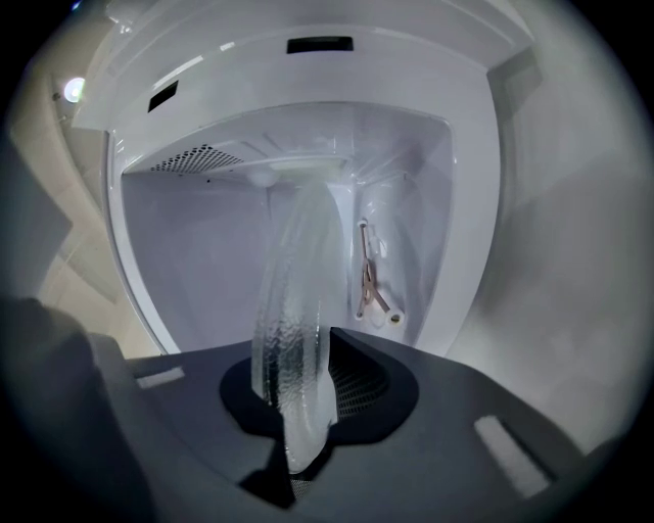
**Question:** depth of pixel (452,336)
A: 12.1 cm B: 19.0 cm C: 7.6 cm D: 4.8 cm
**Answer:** C

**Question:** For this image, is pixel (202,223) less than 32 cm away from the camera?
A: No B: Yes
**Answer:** B

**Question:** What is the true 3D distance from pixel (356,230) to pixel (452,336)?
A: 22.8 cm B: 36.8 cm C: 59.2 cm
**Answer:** A

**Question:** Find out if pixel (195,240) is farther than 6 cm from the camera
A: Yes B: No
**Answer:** A

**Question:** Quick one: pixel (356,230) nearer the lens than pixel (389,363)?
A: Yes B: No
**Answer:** B

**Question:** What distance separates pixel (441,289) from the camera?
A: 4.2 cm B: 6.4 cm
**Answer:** B

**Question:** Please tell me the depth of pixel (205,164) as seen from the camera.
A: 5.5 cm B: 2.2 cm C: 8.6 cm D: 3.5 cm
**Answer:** C

